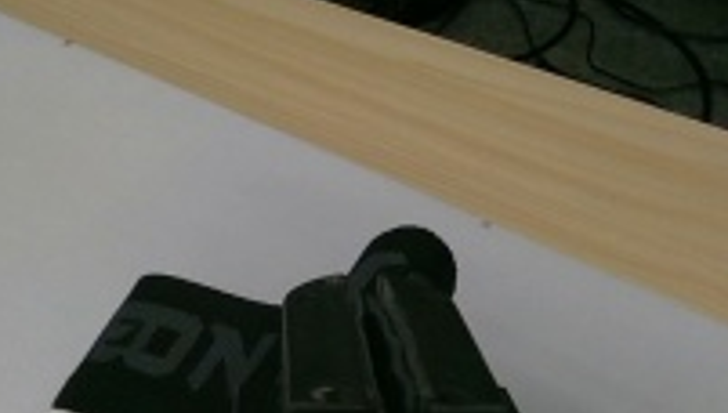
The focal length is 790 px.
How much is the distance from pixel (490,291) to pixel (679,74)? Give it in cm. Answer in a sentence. The estimated distance from pixel (679,74) to pixel (490,291) is 120.1 centimeters.
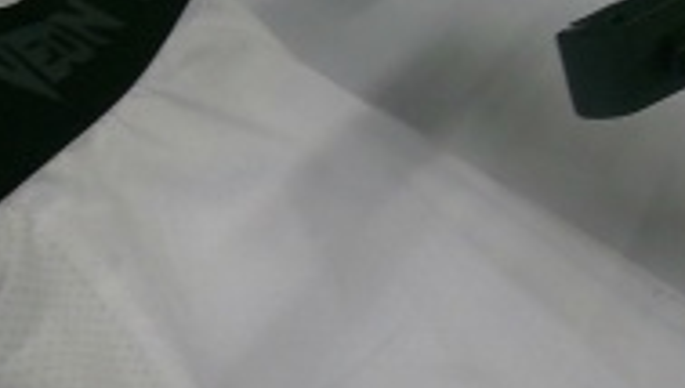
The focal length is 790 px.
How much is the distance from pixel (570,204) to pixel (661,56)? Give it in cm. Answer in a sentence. The estimated distance from pixel (661,56) to pixel (570,204) is 11.7 centimeters.
